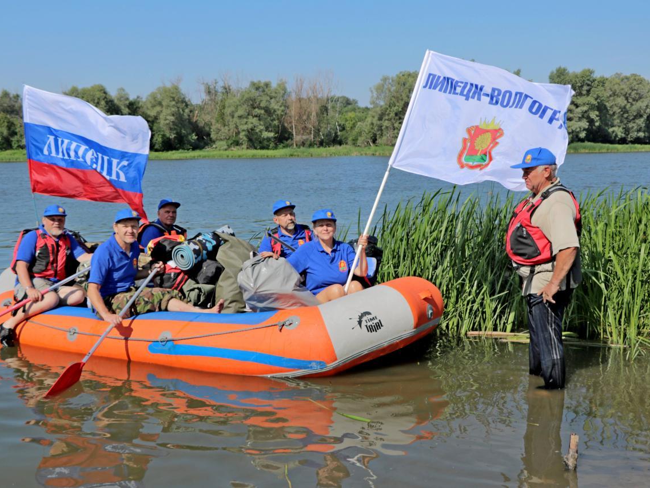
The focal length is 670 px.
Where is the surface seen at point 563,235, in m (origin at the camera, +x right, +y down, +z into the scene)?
(1.54, -0.06, 4.37)

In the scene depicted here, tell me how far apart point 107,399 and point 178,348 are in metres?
0.77

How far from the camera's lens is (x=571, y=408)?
4721 mm

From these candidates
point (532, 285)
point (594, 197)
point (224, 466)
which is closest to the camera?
point (224, 466)

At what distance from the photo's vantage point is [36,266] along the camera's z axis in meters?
6.50

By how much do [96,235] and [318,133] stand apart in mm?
46646

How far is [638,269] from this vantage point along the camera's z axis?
6.08 metres

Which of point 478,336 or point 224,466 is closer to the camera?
point 224,466

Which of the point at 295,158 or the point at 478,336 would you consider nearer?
the point at 478,336

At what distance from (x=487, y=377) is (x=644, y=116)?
5146cm

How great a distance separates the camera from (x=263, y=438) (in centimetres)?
432

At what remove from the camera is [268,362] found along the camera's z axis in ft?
17.6

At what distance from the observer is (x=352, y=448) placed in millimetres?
4158

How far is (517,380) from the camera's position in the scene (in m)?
5.37

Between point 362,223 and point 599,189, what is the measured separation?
34.3ft

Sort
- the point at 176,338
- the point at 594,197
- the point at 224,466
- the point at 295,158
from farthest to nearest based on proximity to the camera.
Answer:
the point at 295,158 > the point at 594,197 > the point at 176,338 > the point at 224,466

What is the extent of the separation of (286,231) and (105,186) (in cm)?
195

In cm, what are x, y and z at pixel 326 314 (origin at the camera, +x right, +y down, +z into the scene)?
(1, 56, 529)

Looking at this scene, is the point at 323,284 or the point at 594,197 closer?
the point at 323,284

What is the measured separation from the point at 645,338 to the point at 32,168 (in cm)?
614

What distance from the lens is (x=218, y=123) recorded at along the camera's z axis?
5643cm

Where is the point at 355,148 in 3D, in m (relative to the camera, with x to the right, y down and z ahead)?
(2.39, -7.42, 52.20)

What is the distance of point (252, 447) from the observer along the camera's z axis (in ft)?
13.8
